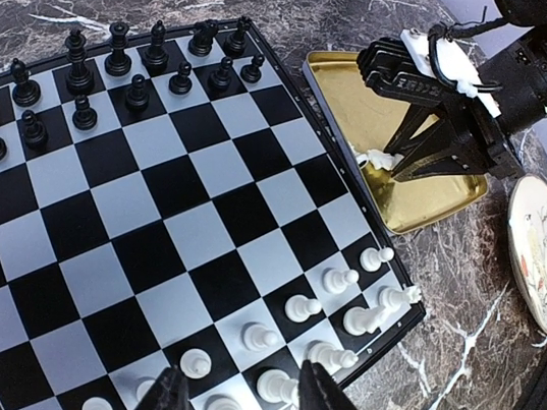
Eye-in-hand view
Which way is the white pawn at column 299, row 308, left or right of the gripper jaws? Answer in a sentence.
Horizontally, the white pawn at column 299, row 308 is offset from the gripper to the right.
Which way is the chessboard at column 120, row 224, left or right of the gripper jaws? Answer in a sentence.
Horizontally, the chessboard at column 120, row 224 is offset from the gripper to the left.
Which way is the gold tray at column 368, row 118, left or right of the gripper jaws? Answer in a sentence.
Horizontally, the gold tray at column 368, row 118 is offset from the gripper to the right.
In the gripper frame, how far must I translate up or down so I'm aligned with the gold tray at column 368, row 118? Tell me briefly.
Move the gripper 31 millimetres up.
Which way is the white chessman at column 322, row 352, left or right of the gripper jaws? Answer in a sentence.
Horizontally, the white chessman at column 322, row 352 is offset from the gripper to the right.
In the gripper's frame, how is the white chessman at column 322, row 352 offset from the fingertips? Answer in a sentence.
Go 47 millimetres to the right, 71 millimetres down and 69 millimetres forward.
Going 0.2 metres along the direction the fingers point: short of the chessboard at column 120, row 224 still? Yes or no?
no
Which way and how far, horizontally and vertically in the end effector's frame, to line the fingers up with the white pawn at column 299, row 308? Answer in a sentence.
It's 33 millimetres to the right and 47 millimetres down in the gripper's frame.
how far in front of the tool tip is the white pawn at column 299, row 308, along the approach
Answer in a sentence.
Moving straight along its axis, the tool tip reaches the level of the white pawn at column 299, row 308 after 83 millimetres.
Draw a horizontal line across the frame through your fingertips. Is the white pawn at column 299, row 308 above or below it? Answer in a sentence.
In the frame, the white pawn at column 299, row 308 is above the fingertips.
